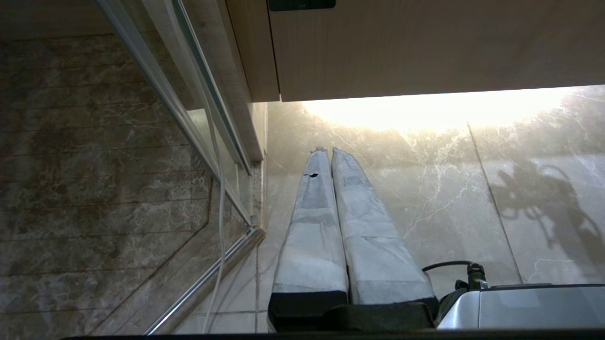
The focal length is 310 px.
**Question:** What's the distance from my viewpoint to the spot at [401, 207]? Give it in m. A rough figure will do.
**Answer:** 0.73 metres.

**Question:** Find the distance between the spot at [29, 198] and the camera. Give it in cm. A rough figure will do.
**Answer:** 68 centimetres.

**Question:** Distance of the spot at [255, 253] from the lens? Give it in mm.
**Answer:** 666 millimetres.

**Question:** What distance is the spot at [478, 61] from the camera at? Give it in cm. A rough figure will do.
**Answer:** 56 centimetres.

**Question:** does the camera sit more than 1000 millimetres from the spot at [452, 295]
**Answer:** No.

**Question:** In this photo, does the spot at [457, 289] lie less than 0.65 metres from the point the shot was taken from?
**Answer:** Yes.

